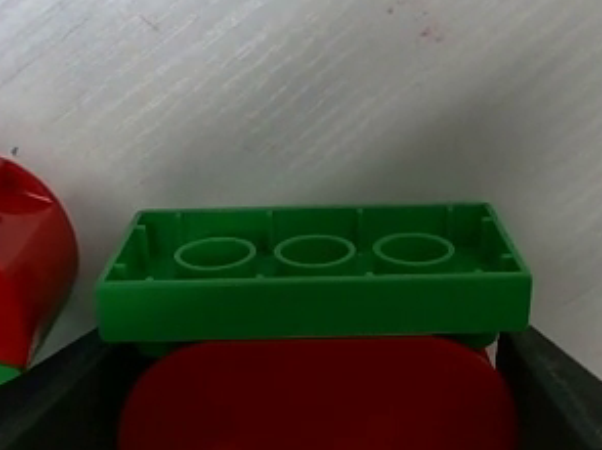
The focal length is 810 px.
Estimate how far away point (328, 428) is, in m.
0.126
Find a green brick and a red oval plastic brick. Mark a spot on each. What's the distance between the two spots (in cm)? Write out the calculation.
Green brick: pixel (250, 273), depth: about 12.6 cm
Red oval plastic brick: pixel (254, 440), depth: about 12.7 cm
Difference in the image plane: about 2.6 cm
Depth difference = 12.7 - 12.6 = 0.1 cm
Straight-line distance = sqrt(difference in the image plane^2 + depth difference^2) = sqrt(2.6^2 + 0.1^2) = 2.6 cm
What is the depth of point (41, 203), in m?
0.136
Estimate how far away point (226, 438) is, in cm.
12.6
